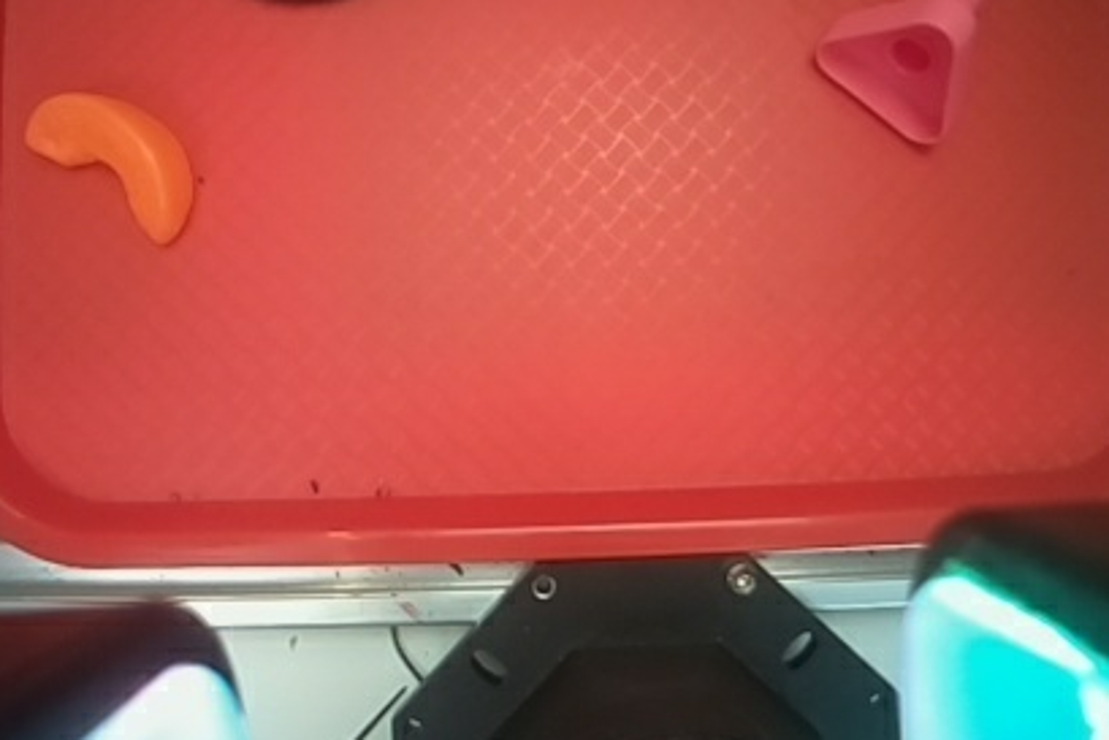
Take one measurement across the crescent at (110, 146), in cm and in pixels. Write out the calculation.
Physical size ≈ 5.7 cm
Opposite edges: (48, 99), (190, 207)
Size in the image = sqrt((190 - 48)^2 + (207 - 99)^2) = 178 px
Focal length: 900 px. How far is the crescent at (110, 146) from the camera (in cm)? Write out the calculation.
Depth = focal length * physical size / size in the image = 900 * 5.7 / 178 = 28.8 cm
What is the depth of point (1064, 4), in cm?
28.8
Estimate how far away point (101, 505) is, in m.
0.27
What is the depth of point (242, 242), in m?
0.28
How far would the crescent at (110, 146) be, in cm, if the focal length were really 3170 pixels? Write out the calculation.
Depth = focal length * physical size / size in the image = 3170 * 5.7 / 178 = 101.5 cm
